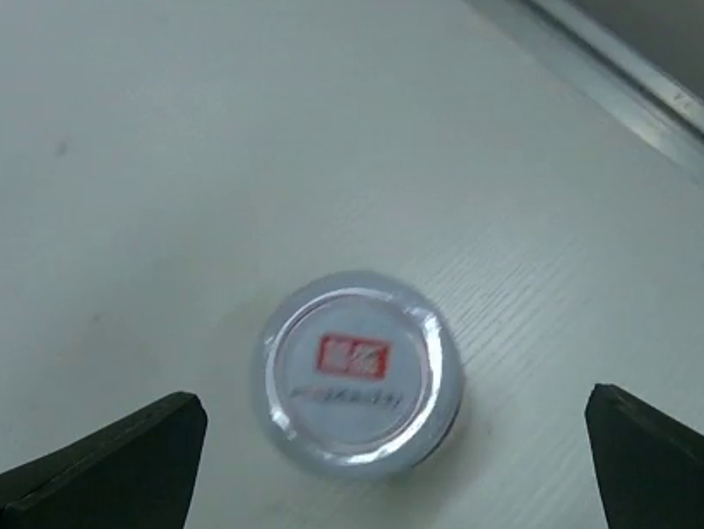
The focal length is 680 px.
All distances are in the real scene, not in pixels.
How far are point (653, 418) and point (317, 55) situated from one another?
27.2cm

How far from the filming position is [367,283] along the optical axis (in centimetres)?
20.2

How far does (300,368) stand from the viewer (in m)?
0.198

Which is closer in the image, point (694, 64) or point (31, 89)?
point (694, 64)

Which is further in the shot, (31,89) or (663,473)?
(31,89)

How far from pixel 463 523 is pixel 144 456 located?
0.595 ft

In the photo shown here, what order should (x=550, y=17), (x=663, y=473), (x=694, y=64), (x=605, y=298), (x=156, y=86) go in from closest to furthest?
1. (x=663, y=473)
2. (x=605, y=298)
3. (x=694, y=64)
4. (x=550, y=17)
5. (x=156, y=86)

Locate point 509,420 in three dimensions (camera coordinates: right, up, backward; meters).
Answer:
(0.066, -0.065, -0.273)

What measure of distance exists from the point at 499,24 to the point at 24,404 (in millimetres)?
285

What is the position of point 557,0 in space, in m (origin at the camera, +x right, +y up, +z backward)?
(0.101, 0.129, -0.330)

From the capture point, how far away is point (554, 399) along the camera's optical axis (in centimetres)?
27.2

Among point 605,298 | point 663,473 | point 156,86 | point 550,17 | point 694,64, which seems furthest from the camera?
point 156,86

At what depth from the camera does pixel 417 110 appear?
1.058 feet

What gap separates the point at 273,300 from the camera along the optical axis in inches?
12.13

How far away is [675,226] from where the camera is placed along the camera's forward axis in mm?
283

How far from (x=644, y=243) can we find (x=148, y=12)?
27.4cm

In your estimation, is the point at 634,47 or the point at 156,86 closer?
the point at 634,47

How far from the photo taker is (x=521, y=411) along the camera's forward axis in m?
0.273

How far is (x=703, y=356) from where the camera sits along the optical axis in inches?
10.45

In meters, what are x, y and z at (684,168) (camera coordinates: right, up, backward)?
(0.149, 0.043, -0.292)

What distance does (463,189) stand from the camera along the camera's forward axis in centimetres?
30.7

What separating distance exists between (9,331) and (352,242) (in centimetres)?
16.7

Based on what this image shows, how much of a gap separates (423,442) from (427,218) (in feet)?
0.456
